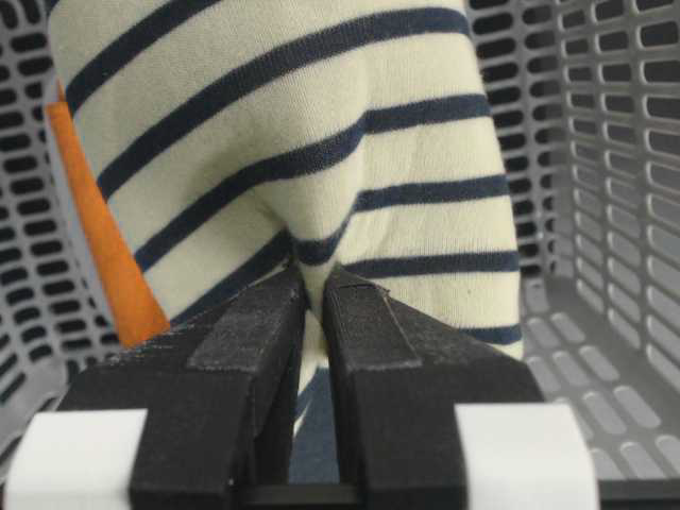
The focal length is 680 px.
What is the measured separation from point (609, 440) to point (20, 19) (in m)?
0.41

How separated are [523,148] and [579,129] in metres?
0.04

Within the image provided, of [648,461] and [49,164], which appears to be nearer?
[648,461]

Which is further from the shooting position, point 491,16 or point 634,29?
point 491,16

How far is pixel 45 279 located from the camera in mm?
461

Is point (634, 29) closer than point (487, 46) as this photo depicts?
Yes

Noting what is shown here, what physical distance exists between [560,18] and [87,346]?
385mm

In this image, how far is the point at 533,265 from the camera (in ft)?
1.55

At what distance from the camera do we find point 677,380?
1.083ft

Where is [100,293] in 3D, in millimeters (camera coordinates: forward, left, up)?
(371, 125, -24)

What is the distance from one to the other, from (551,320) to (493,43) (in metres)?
0.18

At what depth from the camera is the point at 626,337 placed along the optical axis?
1.242 feet

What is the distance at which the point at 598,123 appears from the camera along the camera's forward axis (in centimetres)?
37.1

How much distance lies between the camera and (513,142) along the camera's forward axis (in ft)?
1.47

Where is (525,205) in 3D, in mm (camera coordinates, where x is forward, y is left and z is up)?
(467, -136, 31)

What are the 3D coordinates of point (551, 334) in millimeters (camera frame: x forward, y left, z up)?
(427, -142, -53)

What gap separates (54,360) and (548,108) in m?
0.38

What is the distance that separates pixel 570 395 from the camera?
37.0 centimetres

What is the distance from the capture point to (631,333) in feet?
1.24

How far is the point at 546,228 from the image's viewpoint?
18.37 inches

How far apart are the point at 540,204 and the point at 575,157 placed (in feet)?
0.15
